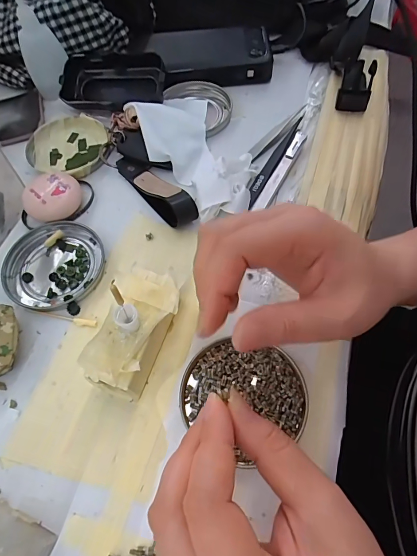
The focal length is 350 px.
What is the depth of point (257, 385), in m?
0.224
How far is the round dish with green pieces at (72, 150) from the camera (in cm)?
34.6
